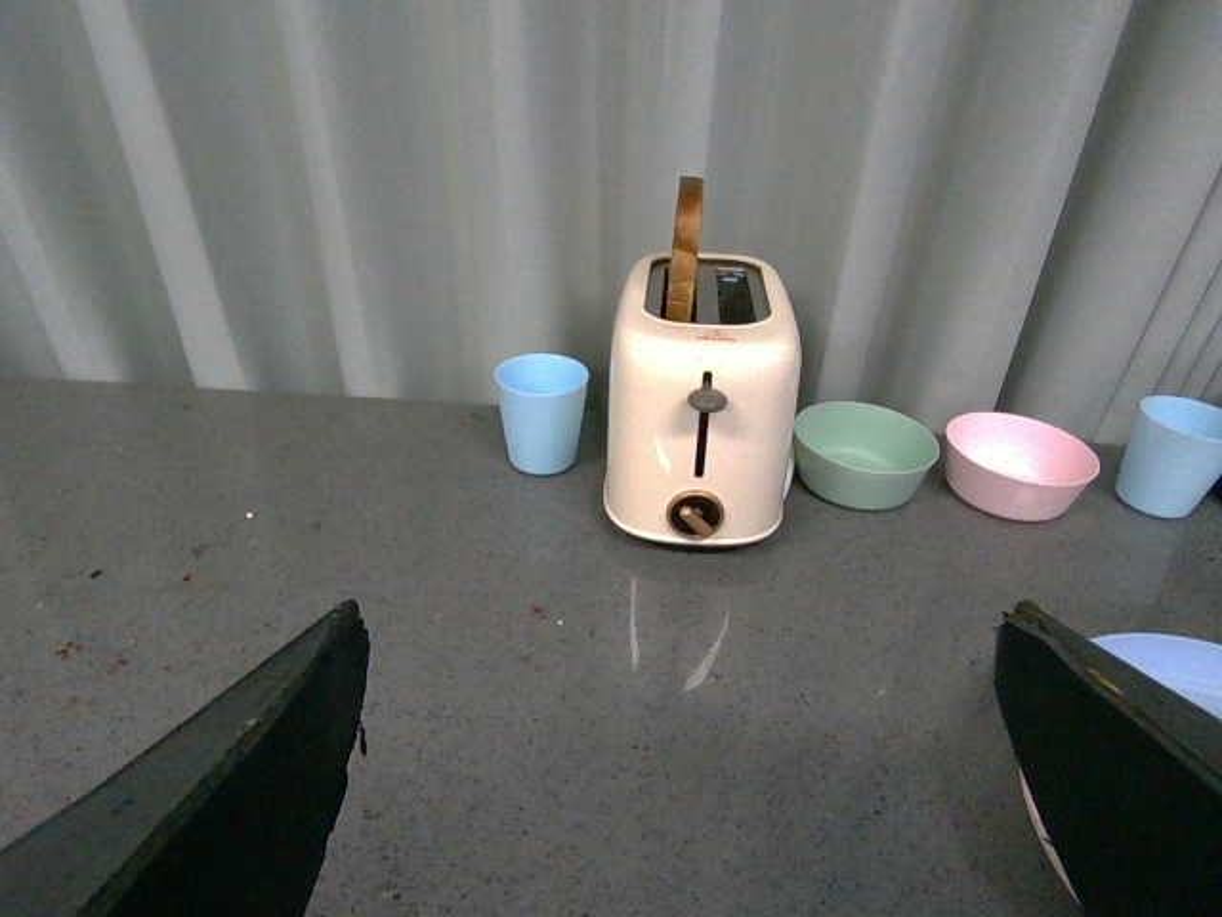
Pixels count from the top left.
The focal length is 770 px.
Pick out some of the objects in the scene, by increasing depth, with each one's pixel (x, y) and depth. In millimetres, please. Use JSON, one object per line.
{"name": "cream toaster", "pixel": [703, 398], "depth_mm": 474}
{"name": "blue cup", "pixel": [543, 396], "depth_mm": 603}
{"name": "blue cup", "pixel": [1173, 455], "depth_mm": 608}
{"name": "gray curtain", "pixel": [965, 205], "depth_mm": 627}
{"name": "pink bowl", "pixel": [1003, 465], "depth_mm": 680}
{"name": "green bowl", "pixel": [856, 455], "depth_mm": 694}

